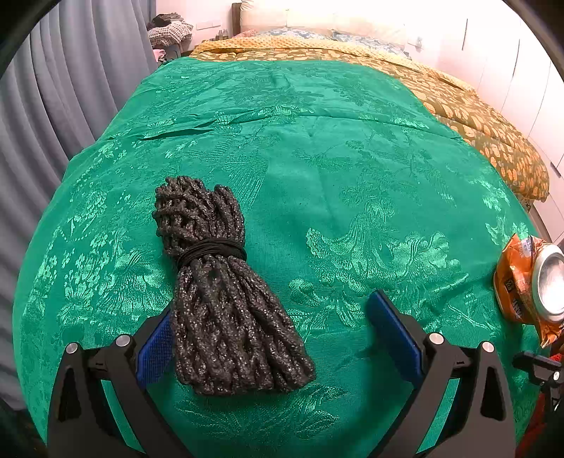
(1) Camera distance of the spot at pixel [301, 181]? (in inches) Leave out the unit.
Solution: 6.5
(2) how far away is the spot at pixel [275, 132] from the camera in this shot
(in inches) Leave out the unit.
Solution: 8.3
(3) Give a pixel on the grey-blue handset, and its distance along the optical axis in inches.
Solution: No grey-blue handset visible.
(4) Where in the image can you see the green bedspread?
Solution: [335, 141]
